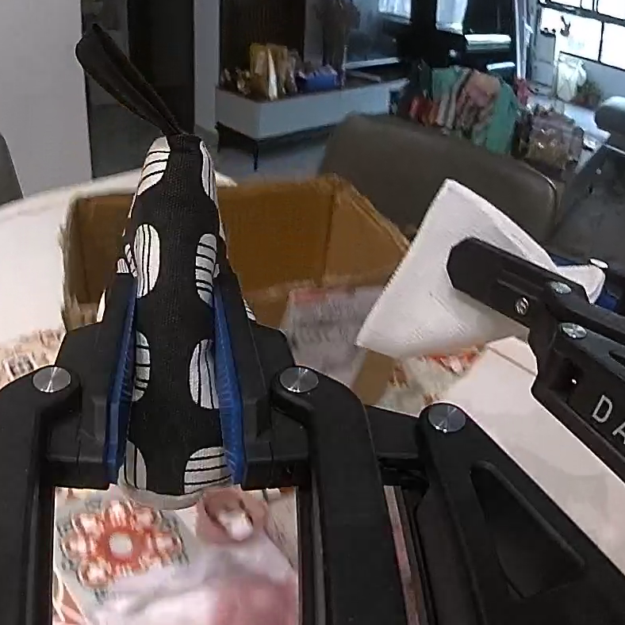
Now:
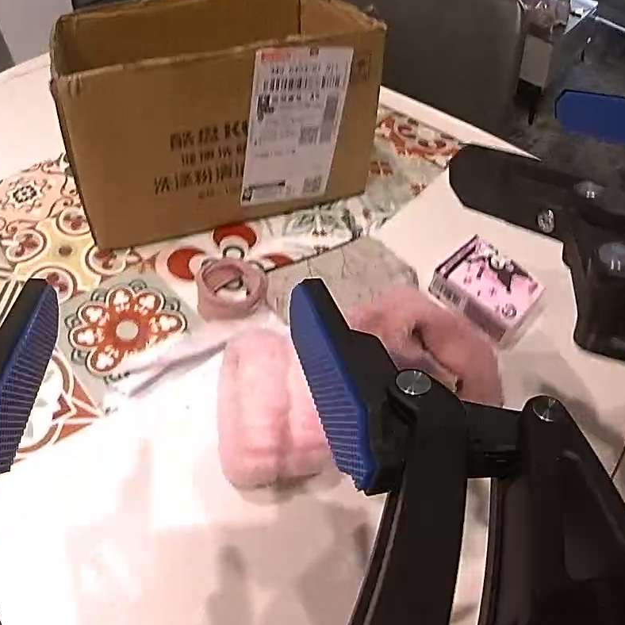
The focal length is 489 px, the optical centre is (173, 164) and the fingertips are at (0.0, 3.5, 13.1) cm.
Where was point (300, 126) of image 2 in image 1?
[323, 360]
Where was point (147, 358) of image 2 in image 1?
[140, 583]
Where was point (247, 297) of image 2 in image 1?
[247, 524]
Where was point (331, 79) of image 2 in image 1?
[361, 315]
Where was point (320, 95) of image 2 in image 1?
[348, 332]
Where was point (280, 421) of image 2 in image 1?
out of view
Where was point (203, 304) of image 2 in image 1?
[202, 527]
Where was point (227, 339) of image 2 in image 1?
[223, 570]
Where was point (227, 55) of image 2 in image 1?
[261, 296]
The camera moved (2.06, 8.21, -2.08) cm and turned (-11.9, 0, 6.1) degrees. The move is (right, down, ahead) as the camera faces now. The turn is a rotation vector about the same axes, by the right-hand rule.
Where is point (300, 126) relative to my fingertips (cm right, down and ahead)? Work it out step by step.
Same point in image 1: (323, 360)
Lens distortion: too large to triangulate
Estimated depth ≈ 33.9 cm
Right of the camera ≈ 9.0 cm
Down from the camera ≈ -2.7 cm
Offset = (right, down, depth) - fingertips = (9.0, -2.7, 33.9) - (0.0, 3.5, 13.1) = (9.0, -6.2, 20.8) cm
Would closing now pinch that exact spot? no
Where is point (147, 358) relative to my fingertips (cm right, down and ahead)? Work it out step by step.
Same point in image 1: (140, 583)
Lens distortion: too large to triangulate
Estimated depth ≈ 27.0 cm
Right of the camera ≈ -1.6 cm
Down from the camera ≈ 11.4 cm
Offset = (right, down, depth) - fingertips = (-1.6, 11.4, 27.0) - (0.0, 3.5, 13.1) = (-1.6, 7.9, 13.9) cm
Would closing now pinch that exact spot? no
